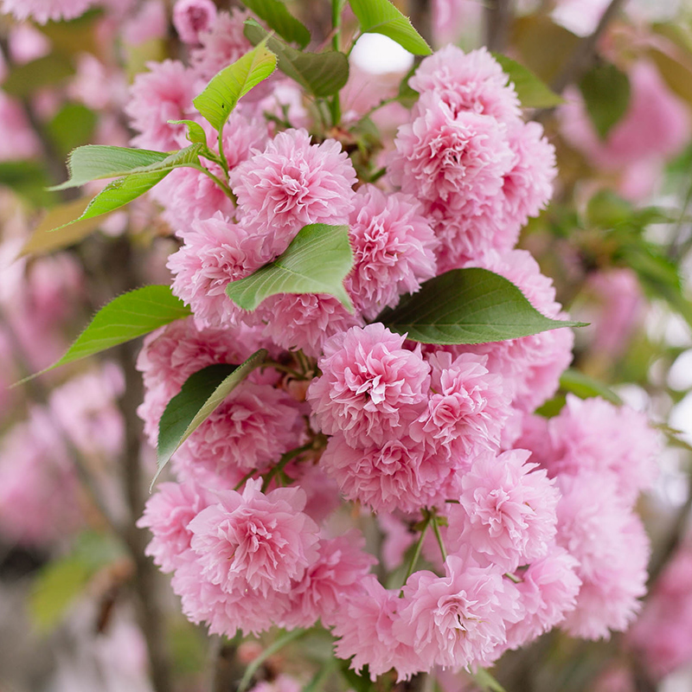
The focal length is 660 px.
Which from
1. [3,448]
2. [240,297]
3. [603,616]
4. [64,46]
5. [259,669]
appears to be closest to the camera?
[240,297]

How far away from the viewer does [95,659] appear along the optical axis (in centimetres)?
121

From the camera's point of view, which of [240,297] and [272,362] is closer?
[240,297]

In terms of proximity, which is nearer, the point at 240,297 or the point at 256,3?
the point at 240,297

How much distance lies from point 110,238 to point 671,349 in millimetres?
718

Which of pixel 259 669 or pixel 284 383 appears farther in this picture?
pixel 259 669

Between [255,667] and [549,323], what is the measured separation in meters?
0.34

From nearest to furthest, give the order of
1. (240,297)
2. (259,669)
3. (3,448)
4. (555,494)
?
1. (240,297)
2. (555,494)
3. (259,669)
4. (3,448)

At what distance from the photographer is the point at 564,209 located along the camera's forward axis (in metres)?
0.77

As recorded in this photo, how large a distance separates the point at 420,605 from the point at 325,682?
1.02 feet

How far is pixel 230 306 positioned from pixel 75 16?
0.37 meters

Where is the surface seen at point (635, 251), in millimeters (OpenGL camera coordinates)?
(290, 95, -657)

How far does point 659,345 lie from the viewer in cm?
105

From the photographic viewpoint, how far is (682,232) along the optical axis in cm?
82

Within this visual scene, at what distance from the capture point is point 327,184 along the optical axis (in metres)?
0.32

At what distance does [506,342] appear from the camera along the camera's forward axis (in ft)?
1.17

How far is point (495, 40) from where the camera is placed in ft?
2.21

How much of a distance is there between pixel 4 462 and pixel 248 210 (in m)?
1.15

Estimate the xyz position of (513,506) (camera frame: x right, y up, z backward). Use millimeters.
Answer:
(82, -79, -322)

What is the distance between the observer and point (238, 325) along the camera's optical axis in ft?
1.13

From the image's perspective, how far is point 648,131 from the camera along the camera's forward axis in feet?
3.15

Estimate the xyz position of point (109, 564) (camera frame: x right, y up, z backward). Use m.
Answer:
(-0.36, -0.33, -1.00)

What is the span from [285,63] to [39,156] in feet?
2.39
